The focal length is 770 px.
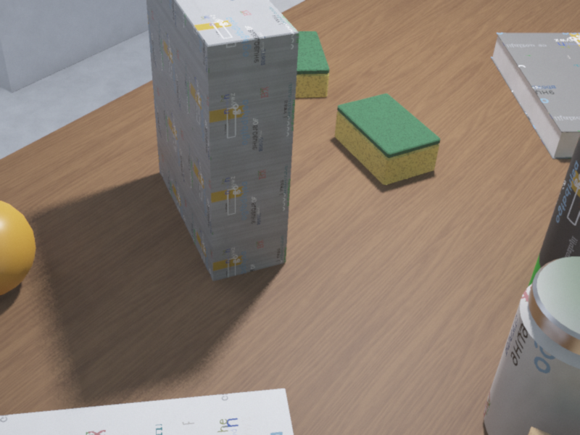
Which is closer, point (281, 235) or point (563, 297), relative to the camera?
point (563, 297)

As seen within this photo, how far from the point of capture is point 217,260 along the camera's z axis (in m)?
0.61

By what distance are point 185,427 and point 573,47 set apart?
2.184 ft

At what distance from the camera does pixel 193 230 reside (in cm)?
65.5

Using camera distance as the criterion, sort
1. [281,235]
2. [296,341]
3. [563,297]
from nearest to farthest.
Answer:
[563,297]
[296,341]
[281,235]

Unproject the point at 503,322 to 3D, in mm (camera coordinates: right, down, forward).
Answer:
(169, 83, 608)

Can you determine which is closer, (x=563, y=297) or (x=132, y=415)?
(x=563, y=297)

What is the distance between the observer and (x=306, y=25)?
1.00m

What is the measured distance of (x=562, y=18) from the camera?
1053 mm

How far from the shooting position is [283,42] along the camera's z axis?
51.4cm

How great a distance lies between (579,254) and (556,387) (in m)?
0.14

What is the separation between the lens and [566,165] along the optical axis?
780mm

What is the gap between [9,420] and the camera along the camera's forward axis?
506 millimetres

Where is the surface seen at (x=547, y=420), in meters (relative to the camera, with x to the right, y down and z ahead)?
(0.156, 0.123, 0.464)

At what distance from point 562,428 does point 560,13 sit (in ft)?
2.49

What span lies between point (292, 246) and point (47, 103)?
6.046 ft

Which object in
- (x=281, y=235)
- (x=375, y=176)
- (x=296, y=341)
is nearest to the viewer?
(x=296, y=341)

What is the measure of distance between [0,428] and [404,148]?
0.42 metres

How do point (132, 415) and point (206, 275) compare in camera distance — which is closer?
point (132, 415)

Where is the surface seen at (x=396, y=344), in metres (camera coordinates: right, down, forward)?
(0.081, 0.097, 0.585)

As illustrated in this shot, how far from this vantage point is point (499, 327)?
1.980 feet

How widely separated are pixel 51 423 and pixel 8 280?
4.90 inches

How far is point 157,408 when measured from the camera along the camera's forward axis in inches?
20.40
